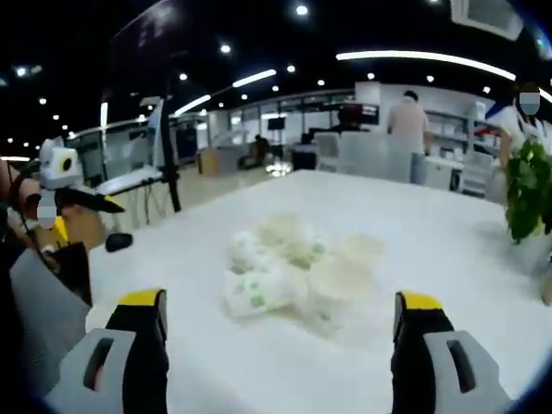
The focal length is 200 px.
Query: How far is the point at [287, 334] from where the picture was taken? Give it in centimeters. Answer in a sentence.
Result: From the viewpoint of this photo, the point at [287, 334] is 21.1 centimeters away.
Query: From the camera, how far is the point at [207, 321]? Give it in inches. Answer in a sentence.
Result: In this image, the depth of the point at [207, 321] is roughly 9.1 inches.
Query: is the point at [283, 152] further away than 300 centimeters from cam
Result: yes
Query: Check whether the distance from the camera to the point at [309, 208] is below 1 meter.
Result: yes
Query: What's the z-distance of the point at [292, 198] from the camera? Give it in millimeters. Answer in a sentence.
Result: Looking through the camera, the point at [292, 198] is about 728 millimeters away.
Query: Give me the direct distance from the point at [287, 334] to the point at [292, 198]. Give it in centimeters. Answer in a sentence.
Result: distance from the point at [287, 334] to the point at [292, 198] is roughly 55.3 centimeters
